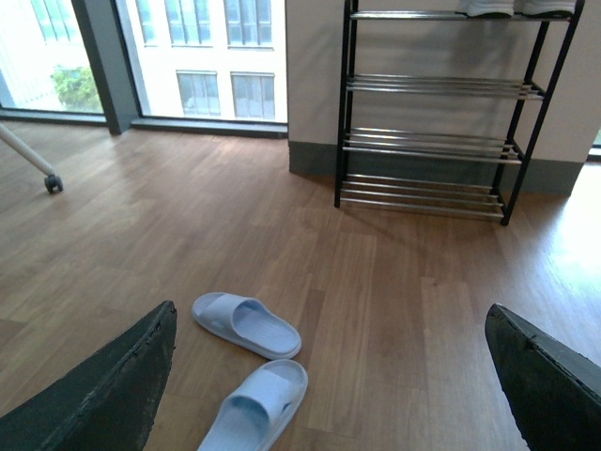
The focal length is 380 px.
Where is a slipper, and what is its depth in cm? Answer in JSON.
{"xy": [240, 319], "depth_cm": 73.0}
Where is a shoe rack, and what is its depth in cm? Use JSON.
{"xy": [472, 201], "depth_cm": 119.9}
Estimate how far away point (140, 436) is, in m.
0.081
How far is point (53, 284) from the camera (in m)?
0.870
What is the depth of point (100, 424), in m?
0.067
